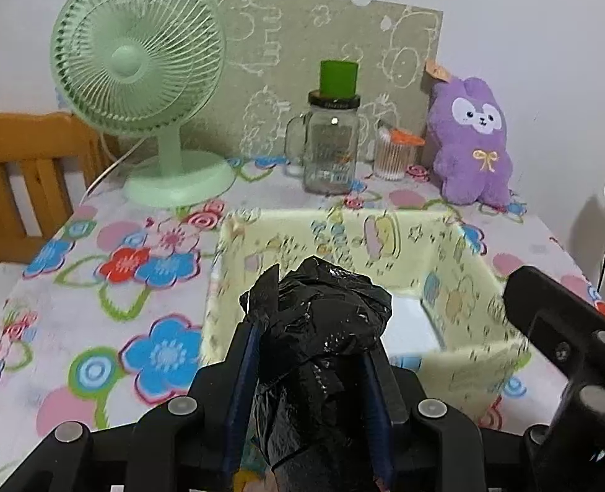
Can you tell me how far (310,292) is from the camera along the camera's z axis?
12.9 centimetres

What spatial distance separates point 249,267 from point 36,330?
0.226m

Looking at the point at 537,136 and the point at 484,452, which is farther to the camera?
the point at 537,136

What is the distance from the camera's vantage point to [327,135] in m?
0.490

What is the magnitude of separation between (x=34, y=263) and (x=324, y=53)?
1.712 ft

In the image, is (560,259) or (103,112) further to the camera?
(560,259)

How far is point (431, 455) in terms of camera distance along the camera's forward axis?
2.66 inches

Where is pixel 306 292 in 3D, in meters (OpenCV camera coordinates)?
(0.001, 0.016, 0.129)

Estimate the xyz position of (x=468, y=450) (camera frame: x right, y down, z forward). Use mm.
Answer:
(33, 41, 63)

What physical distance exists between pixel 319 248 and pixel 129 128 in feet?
0.935

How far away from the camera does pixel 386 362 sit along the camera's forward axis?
0.322ft

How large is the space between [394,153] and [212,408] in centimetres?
54.6

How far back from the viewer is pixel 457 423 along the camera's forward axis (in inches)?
2.81

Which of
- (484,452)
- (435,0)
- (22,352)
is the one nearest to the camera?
(484,452)

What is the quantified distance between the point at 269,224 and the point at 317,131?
0.238 m

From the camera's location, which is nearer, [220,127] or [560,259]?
[560,259]

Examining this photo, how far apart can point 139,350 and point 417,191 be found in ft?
1.481

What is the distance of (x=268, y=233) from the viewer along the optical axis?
12.08 inches

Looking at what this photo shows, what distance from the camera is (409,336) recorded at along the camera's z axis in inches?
12.59

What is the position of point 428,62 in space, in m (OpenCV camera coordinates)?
(0.208, -0.302, 0.555)

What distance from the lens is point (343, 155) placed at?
19.90 inches

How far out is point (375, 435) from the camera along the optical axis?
0.266ft

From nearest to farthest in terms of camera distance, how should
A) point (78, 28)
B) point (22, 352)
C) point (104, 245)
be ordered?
point (22, 352), point (78, 28), point (104, 245)
